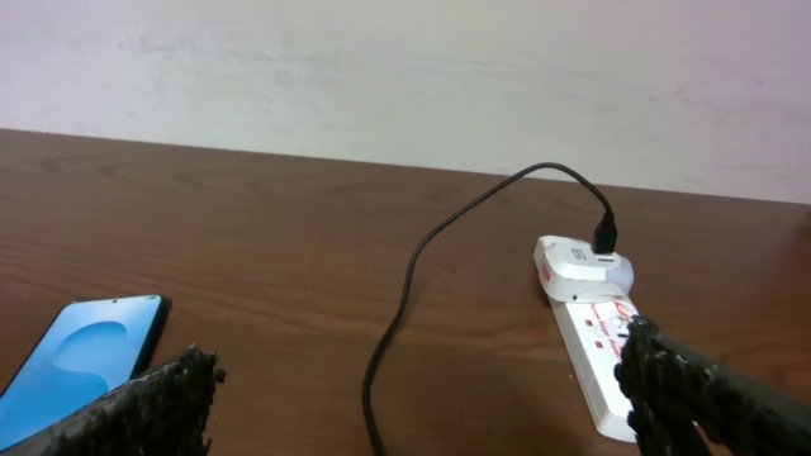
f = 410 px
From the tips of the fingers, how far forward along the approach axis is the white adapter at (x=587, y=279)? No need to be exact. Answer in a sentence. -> Looking down the gripper's axis, the fingertips are behind the white adapter at (x=587, y=279) by 0.20 meters.
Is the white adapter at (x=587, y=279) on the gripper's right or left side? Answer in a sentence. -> Measured against the claw, the white adapter at (x=587, y=279) lies right.
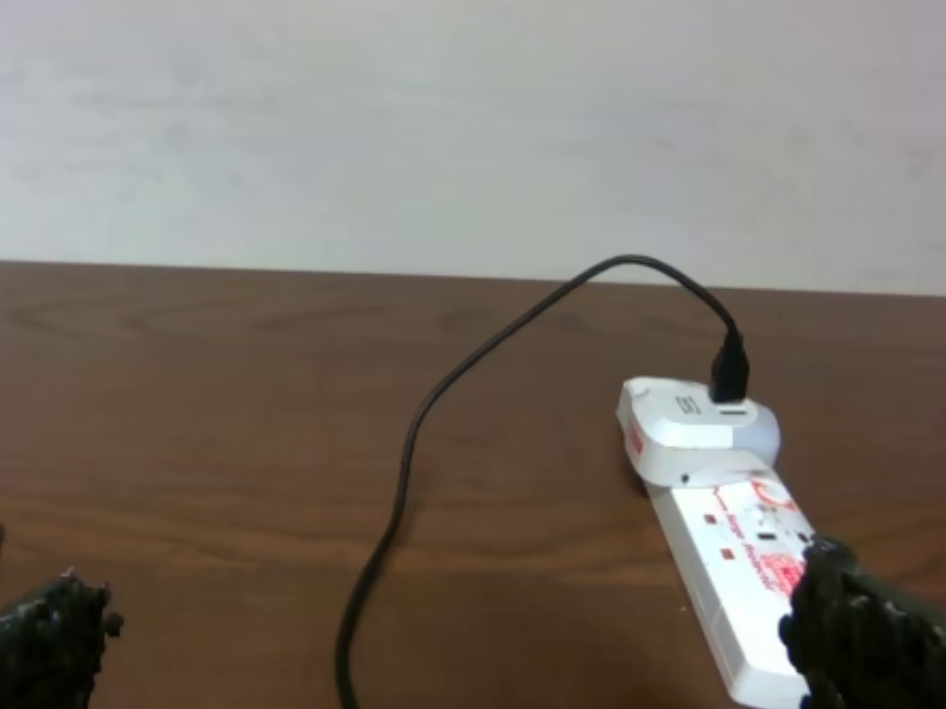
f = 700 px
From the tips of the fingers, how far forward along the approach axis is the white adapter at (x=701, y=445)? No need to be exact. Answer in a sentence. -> Looking down the gripper's axis, the fingertips are behind the white adapter at (x=701, y=445) by 0.21 meters.
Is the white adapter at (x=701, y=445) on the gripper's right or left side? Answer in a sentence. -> Measured against the claw, the white adapter at (x=701, y=445) lies right.
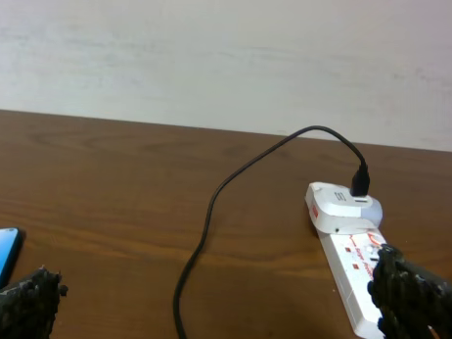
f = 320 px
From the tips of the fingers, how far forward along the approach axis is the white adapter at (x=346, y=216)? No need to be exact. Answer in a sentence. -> Looking down the gripper's axis, the fingertips are behind the white adapter at (x=346, y=216) by 0.20 meters.
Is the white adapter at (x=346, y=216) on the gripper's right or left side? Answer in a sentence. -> Measured against the claw, the white adapter at (x=346, y=216) lies right.
